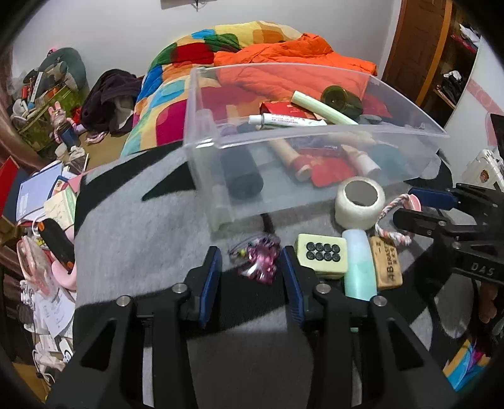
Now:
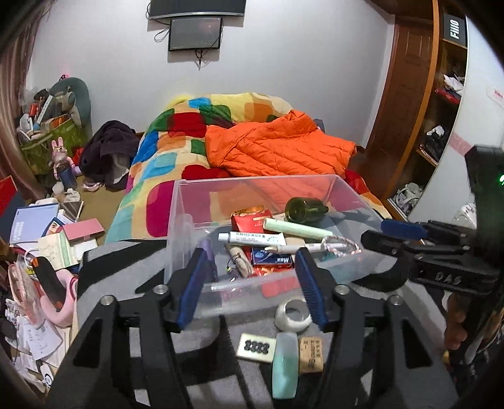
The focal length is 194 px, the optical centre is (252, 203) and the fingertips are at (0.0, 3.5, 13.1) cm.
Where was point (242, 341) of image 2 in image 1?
[301, 246]
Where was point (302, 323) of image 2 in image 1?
[373, 207]
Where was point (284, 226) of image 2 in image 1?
[325, 111]
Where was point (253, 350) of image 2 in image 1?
[320, 258]
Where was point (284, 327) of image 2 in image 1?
[349, 220]
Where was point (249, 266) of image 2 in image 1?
[293, 150]
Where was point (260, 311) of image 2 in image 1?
[314, 205]
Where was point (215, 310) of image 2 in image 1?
[254, 207]
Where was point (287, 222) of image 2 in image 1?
[327, 108]
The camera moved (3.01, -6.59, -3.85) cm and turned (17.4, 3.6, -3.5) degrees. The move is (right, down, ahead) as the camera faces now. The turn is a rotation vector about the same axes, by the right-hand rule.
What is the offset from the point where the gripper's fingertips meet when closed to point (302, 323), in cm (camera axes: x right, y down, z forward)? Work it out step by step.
Match in image 1: (373, 207)
Lens distortion: too large to triangulate
Depth ≈ 15.3 cm
Right of the camera ≈ 4.8 cm
Down from the camera ≈ 11.4 cm
From the fingertips = (right, down, depth) - fingertips = (4.8, 11.4, 15.3) - (0.0, 3.5, 13.1) = (4.8, 7.9, 2.2) cm
Would the fingertips close on that exact spot? no
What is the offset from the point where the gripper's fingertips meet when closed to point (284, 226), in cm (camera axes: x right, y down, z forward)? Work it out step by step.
Match in image 1: (325, 111)
Lens distortion: too large to triangulate
Depth ≈ 25.2 cm
Right of the camera ≈ 4.3 cm
Down from the camera ≈ 3.1 cm
From the fingertips = (right, down, depth) - fingertips = (4.3, 3.1, 25.2) - (0.0, 3.5, 13.1) = (4.3, -0.4, 12.1) cm
Would the fingertips close on that exact spot? no
